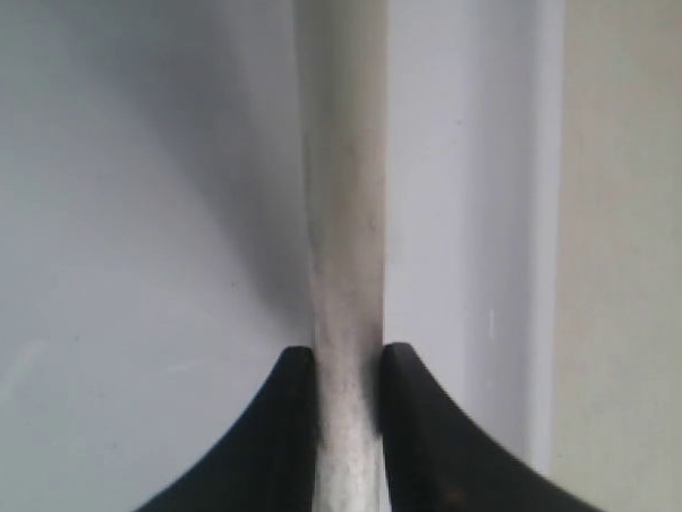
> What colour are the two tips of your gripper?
The two tips of my gripper are black.
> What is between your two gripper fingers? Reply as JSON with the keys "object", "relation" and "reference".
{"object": "long pale rod", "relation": "between", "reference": "gripper fingers"}
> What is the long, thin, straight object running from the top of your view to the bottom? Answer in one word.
Stick
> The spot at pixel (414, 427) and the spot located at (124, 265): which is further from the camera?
The spot located at (124, 265).
